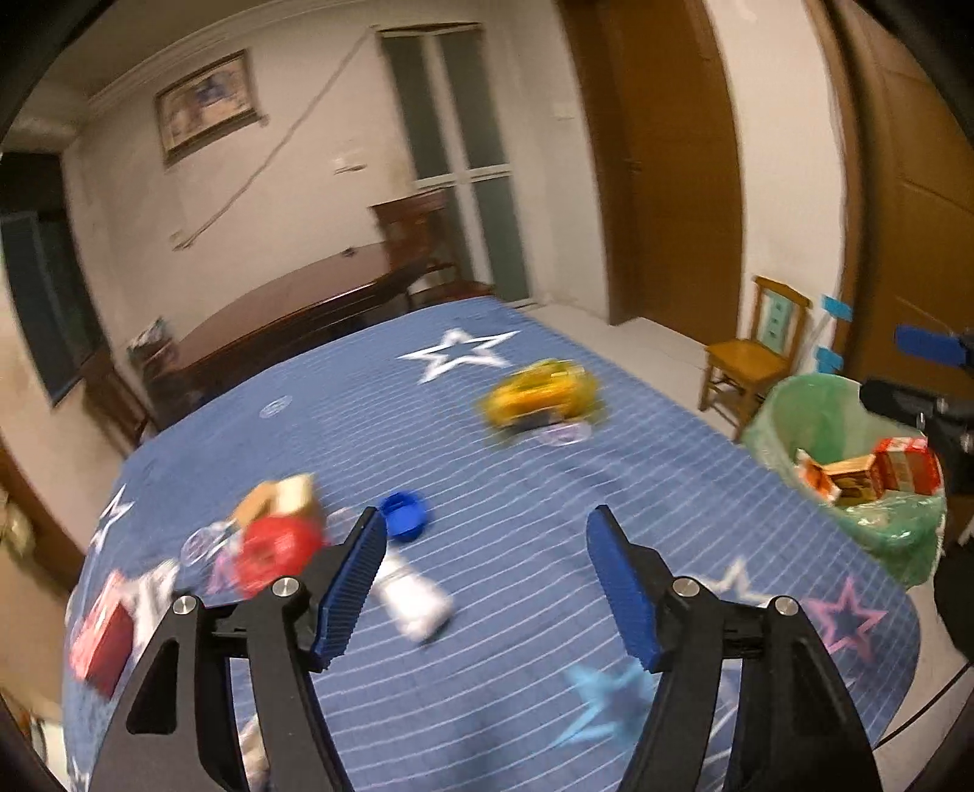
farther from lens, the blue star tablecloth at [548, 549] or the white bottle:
the blue star tablecloth
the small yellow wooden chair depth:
106.9cm
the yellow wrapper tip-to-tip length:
11.2cm
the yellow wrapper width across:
5.7cm
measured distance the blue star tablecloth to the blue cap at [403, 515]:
11.1cm
